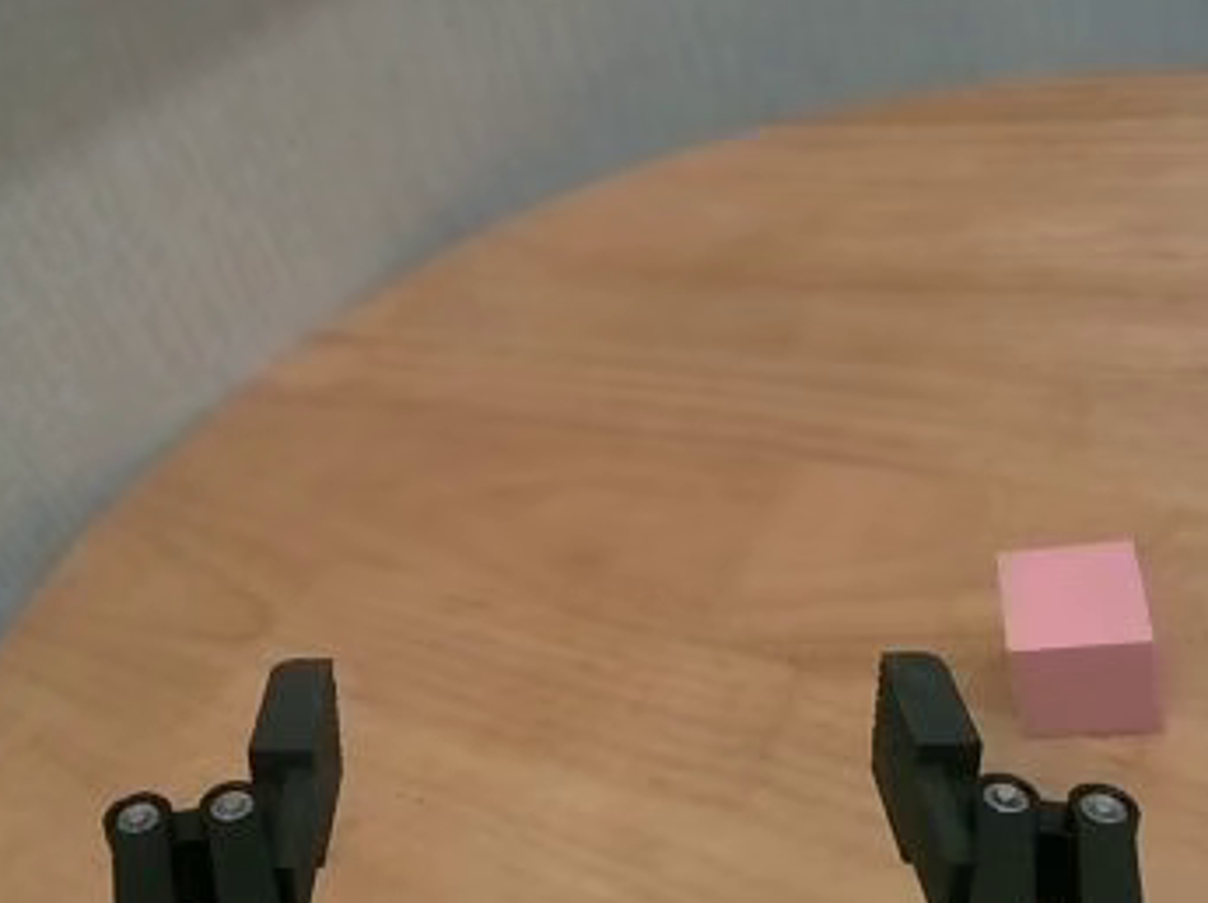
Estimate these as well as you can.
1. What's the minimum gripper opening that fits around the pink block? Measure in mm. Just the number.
29
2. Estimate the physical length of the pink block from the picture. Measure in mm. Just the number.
41
